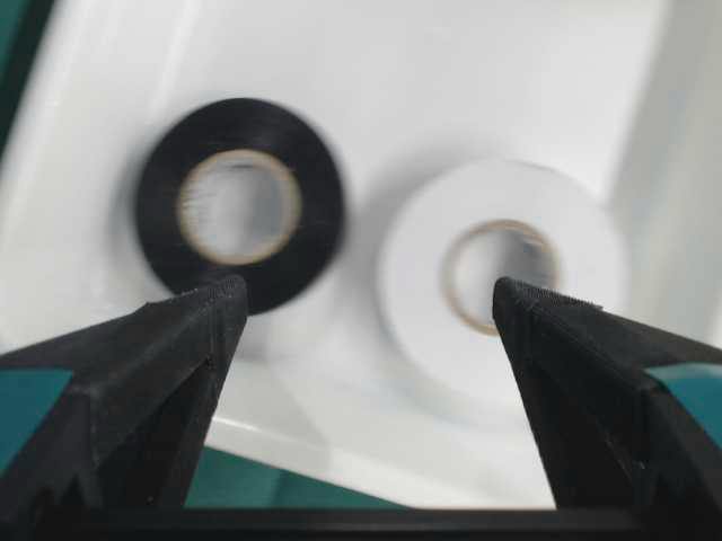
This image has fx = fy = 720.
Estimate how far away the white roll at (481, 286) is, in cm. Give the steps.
Actual span: about 7.5 cm
Opposite edges: (411, 359), (580, 187)
Span in the image = sqrt((580 - 411)^2 + (359 - 187)^2) = 241 px
Depth = focal length * actual span / span in the image = 720 * 7.5 / 241 = 22.4 cm
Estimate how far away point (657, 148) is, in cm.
24.0
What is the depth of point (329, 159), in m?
0.230
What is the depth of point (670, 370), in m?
0.099
